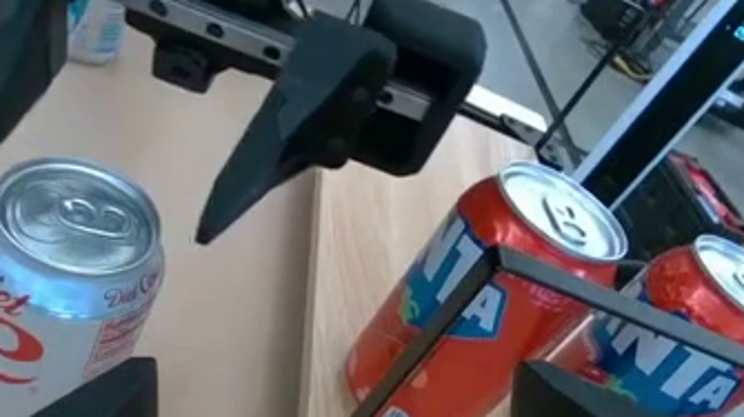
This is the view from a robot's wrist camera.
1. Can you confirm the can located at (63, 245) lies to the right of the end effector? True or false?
False
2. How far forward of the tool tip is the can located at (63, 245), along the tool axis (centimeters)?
Approximately 11 centimeters.
